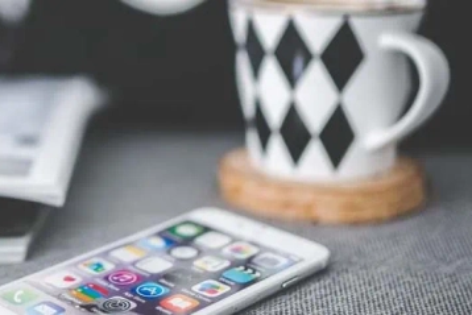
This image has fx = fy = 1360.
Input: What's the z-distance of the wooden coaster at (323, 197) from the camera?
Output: 701 mm
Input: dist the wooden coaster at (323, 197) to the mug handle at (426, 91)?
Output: 75 mm
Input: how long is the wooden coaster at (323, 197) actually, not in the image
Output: 106 mm
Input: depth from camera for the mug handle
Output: 676 mm
